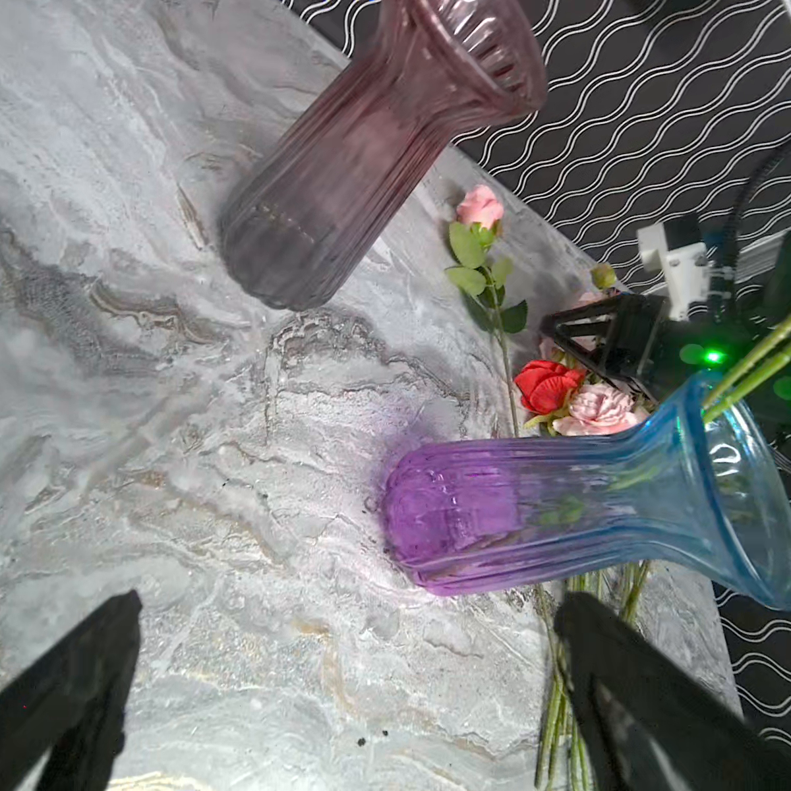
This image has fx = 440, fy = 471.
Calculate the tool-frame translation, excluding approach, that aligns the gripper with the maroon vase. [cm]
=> 3.9cm to the right; 11.0cm up
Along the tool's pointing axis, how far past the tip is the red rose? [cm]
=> 36.7cm
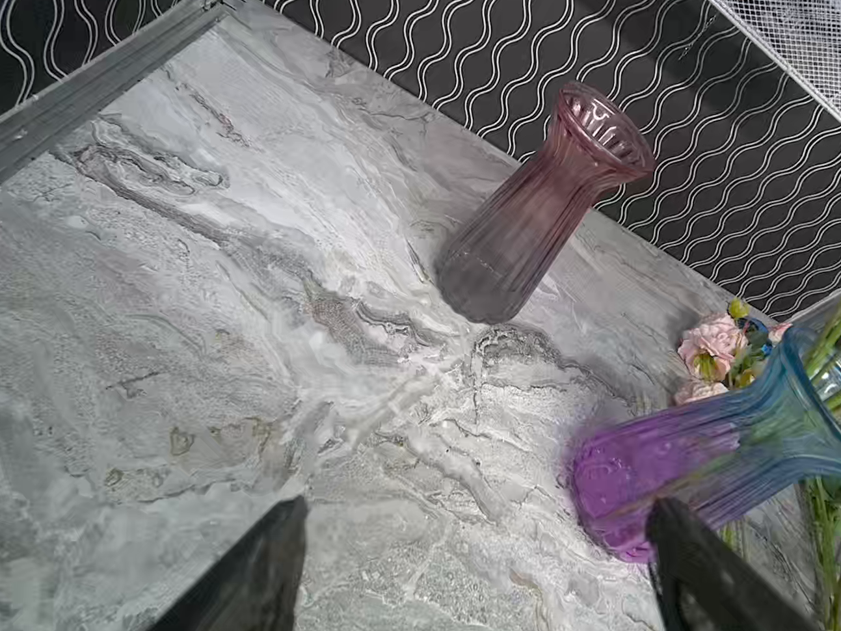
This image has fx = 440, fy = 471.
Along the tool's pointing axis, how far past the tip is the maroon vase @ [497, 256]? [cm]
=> 30.6cm
